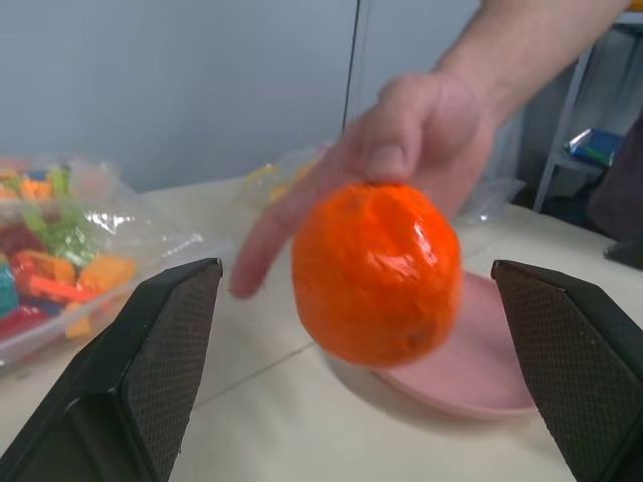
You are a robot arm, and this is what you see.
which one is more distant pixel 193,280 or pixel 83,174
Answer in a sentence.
In this photo, of pixel 193,280 and pixel 83,174, the more distant one is pixel 83,174.
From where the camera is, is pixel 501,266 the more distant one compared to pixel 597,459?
Yes
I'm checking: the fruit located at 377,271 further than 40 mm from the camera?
Yes
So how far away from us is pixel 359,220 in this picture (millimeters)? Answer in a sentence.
The camera is separated from pixel 359,220 by 107 mm.
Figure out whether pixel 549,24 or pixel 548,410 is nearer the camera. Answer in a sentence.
Comparing how far pixel 548,410 and pixel 549,24 are from the camera, the nearer is pixel 548,410.
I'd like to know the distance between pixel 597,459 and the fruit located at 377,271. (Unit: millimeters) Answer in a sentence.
In the real scene, pixel 597,459 and the fruit located at 377,271 are separated by 55 mm, point to point.
